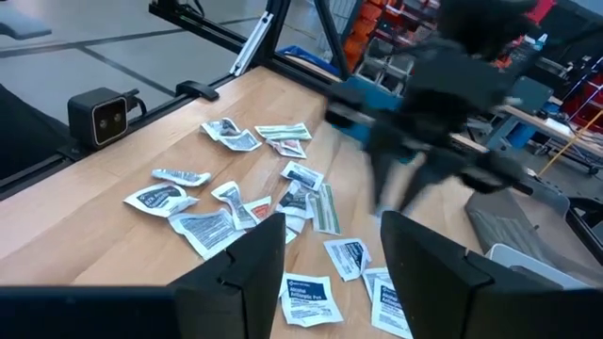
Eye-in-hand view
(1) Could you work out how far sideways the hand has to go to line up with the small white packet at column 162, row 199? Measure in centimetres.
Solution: Left by 14.3 cm.
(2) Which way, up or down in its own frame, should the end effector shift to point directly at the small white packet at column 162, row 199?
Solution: Down.
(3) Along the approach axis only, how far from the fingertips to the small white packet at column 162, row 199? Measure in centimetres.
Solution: 16.2 cm.
